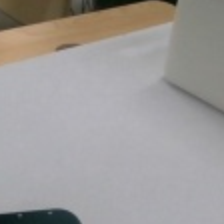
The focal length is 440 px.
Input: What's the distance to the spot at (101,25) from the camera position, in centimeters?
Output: 55.3 centimeters.
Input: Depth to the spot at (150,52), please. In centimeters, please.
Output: Close to 45.6 centimeters.
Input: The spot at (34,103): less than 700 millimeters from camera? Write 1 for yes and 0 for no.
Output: 1
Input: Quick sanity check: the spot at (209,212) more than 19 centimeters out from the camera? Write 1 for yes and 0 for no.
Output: 1
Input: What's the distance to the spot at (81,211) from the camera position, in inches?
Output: Its depth is about 10.0 inches.
